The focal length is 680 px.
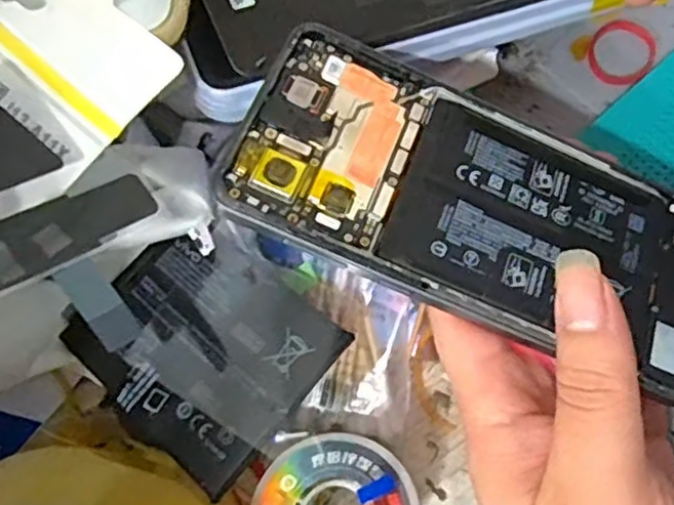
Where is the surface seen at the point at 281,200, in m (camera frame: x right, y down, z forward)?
(-0.016, -0.015, 0.203)

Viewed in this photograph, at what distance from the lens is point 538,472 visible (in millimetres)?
184

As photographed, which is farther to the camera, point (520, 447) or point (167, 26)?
point (167, 26)

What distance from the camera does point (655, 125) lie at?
0.269 metres

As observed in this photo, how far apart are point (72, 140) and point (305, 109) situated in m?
0.069

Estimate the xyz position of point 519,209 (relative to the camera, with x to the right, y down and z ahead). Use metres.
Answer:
(0.059, -0.014, 0.214)

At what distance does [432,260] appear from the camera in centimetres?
20.2

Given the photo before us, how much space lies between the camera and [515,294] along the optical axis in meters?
0.202

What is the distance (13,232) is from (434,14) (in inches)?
6.32

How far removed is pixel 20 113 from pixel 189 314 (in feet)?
0.267

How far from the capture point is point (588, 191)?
8.69 inches

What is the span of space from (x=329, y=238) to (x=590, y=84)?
0.501ft

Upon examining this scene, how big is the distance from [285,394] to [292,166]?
0.072 m

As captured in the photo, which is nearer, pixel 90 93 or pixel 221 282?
pixel 90 93

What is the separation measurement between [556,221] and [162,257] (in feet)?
0.458

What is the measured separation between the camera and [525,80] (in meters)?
0.284

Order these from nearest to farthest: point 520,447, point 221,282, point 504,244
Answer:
1. point 520,447
2. point 504,244
3. point 221,282

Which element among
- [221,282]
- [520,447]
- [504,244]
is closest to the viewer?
[520,447]

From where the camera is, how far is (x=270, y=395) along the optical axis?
0.717 feet

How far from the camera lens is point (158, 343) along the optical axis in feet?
0.781

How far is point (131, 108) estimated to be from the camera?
20.7 cm

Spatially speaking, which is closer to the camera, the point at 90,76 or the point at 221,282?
the point at 90,76

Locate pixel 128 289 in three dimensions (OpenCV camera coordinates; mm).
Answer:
(-74, 13, 251)
